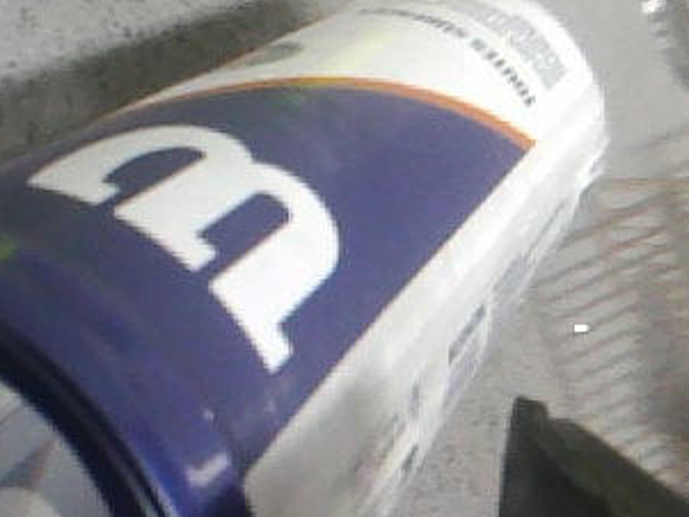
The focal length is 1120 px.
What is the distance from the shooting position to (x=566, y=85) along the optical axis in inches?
9.01

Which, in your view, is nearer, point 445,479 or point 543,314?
point 445,479

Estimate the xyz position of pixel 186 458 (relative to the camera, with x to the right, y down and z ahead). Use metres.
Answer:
(-0.014, 0.018, 0.101)

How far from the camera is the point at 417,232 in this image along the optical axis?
0.508 feet

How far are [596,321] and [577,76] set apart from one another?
0.242 meters

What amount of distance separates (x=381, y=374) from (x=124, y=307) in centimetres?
3.9

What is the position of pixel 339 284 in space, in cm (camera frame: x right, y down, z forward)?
(-0.1, 0.3, 13.4)

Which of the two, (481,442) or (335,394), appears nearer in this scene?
(335,394)

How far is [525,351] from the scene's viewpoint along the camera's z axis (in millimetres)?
392

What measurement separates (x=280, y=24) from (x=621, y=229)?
0.281 meters

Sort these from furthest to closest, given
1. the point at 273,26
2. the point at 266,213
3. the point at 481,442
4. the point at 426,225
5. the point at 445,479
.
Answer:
the point at 481,442 → the point at 445,479 → the point at 273,26 → the point at 426,225 → the point at 266,213

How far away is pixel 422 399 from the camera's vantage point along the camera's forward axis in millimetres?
148

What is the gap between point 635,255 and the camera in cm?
54.2

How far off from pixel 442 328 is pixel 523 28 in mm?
95

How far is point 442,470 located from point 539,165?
136mm

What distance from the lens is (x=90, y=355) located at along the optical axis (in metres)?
0.100

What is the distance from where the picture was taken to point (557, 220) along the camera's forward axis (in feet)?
0.714

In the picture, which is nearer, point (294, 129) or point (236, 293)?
point (236, 293)

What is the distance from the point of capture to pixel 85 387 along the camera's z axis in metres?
0.098

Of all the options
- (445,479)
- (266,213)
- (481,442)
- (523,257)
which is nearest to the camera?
(266,213)

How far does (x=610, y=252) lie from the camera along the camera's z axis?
50.8 cm

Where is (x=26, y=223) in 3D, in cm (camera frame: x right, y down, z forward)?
(-3.2, -0.4, 11.1)
